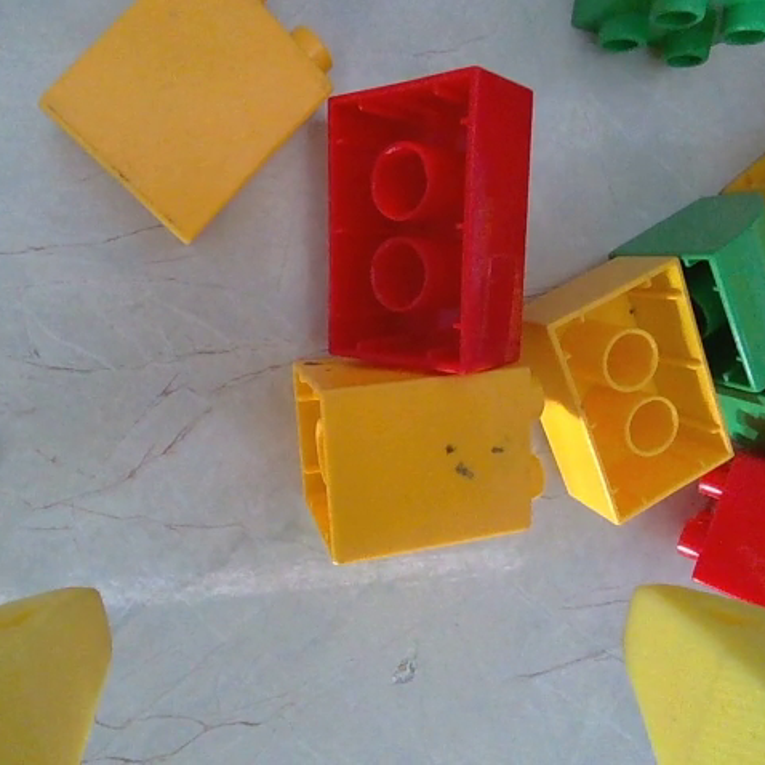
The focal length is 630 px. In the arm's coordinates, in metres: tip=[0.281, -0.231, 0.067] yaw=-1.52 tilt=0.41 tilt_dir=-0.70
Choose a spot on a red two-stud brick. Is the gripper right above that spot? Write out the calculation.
Red two-stud brick: at (428, 152)
Going straight down, the gripper lands at: (326, 551)
Gap right in the picture ≈ 0.018 m
Gap up in the picture ≈ 0.071 m
Picture right, in the arm's axes = (cos(yaw), sin(yaw)) = (cos(-1.52), sin(-1.52)) = (0.051, -0.999)
Picture up, in the arm's axes = (-sin(yaw), cos(yaw)) = (0.999, 0.051)
Move = gap right * picture right + gap up * picture up = 0.018 * (0.051, -0.999) + 0.071 * (0.999, 0.051) = (0.072, -0.014) m
Goal = tip + move = (0.281, -0.231) + (0.072, -0.014) = (0.353, -0.245) m
Distance to move = sqrt(0.072^2 + (-0.014)^2) = 0.073 m
Lined up (within 0.02 m)? 0.073 >= 0.02, so no
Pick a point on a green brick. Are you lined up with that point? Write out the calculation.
Green brick: at (724, 244)
Going straight down, the gripper lands at: (326, 551)
Gap right in the picture ≈ 0.077 m
Gap up in the picture ≈ 0.056 m
Picture right, in the arm's axes = (cos(yaw), sin(yaw)) = (cos(-1.52), sin(-1.52)) = (0.051, -0.999)
Picture up, in the arm's axes = (-sin(yaw), cos(yaw)) = (0.999, 0.051)
Move = gap right * picture right + gap up * picture up = 0.077 * (0.051, -0.999) + 0.056 * (0.999, 0.051) = (0.060, -0.074) m
Goal = tip + move = (0.281, -0.231) + (0.060, -0.074) = (0.341, -0.305) m
Distance to move = sqrt(0.060^2 + (-0.074)^2) = 0.095 m
Lined up (within 0.02 m)? 0.095 >= 0.02, so no
